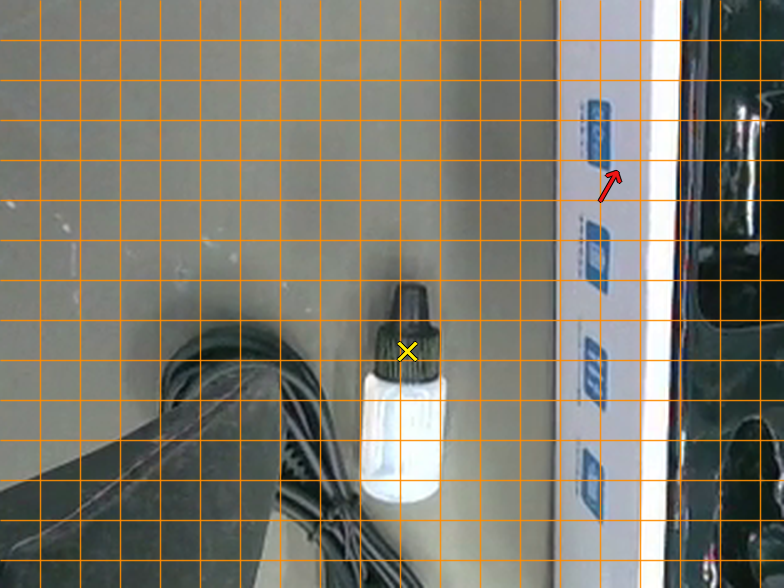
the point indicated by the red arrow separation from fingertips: 8 cm
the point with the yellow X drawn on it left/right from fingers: left 3 cm
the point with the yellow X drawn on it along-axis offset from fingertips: 5 cm
